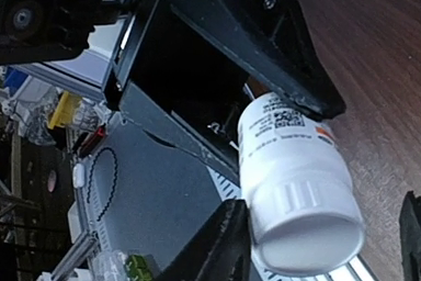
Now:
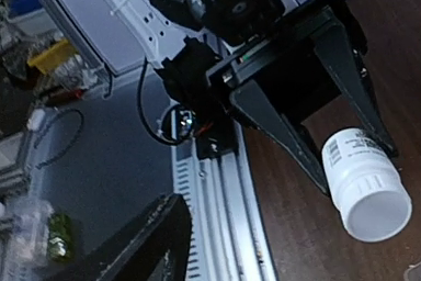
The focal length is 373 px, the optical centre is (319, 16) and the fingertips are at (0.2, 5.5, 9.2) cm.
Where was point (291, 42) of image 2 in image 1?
[149, 12]
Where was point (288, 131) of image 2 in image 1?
[186, 131]
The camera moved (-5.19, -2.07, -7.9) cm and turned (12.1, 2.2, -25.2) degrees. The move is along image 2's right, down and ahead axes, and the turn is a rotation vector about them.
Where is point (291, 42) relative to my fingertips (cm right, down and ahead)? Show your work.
In image 1: (149, 12)
Lens distortion: large, but it has little effect on this depth
Without the rotation = (149, 12) rotated by (-12.1, -2.2, 25.2) degrees = (133, 12)
Shift in x = 133 - 291 = -158 px
Pixels from centre = 133 - 319 = -186 px
Depth = (focal length * move right - pixels from centre * move ahead) / shift = (373 * (-5.19) - (-186) * (-7.9)) / (-158) = (-1935.87 - 1469.4) / (-158) = -3405.27 / (-158) = 21.6 cm
Right of the camera = (x - centre x) * depth / focal length = (291 - 319) * 21.6 / 373 = -1.6 cm
Down from the camera = (y - centre y) * depth / focal length = (42 - 16) * 21.6 / 373 = 1.5 cm
From the fingertips = (right, down, depth) - fingertips = (-1.6, 1.5, 21.6) - (0.2, 5.5, 9.2) = (-1.8, -4.0, 12.4) cm
Between the fingers? no
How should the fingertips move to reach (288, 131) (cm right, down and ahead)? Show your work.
In image 1: (186, 131)
Lens distortion: large, but it has little effect on this depth
Without the rotation = (186, 131) rotated by (-12.1, -2.2, 25.2) degrees = (101, 144)
Shift in x = 101 - 288 = -187 px
Pixels from centre = 101 - 319 = -218 px
Depth = (focal length * move right - pixels from centre * move ahead) / shift = (373 * (-5.19) - (-218) * (-7.9)) / (-187) = (-1935.87 - 1722.2) / (-187) = -3658.07 / (-187) = 19.6 cm
Right of the camera ≈ -1.6 cm
Down from the camera ≈ 6.2 cm
From the fingertips = (right, down, depth) - fingertips = (-1.6, 6.2, 19.6) - (0.2, 5.5, 9.2) = (-1.8, 0.7, 10.4) cm
Between the fingers? no
